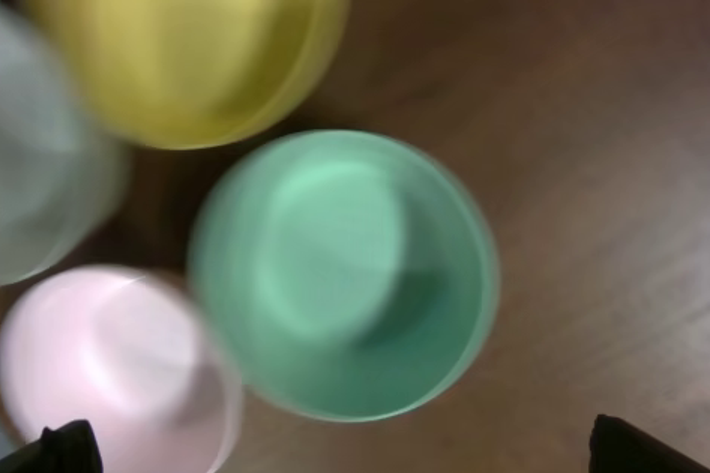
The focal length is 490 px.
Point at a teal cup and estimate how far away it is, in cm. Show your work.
Pixel: (345, 280)
Edge pixels: (266, 146), (427, 400)
Span in pixels = sqrt((427 - 266)**2 + (400 - 146)**2) = 301 px
True span ~ 13.9 cm
Distance from the camera = focal length * true span / span in pixels = 490 * 13.9 / 301 = 22.6 cm
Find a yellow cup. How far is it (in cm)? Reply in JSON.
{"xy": [192, 69], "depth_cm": 22.6}
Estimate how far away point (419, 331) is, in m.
0.235
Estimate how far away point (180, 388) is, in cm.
27.3
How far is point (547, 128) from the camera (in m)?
0.206
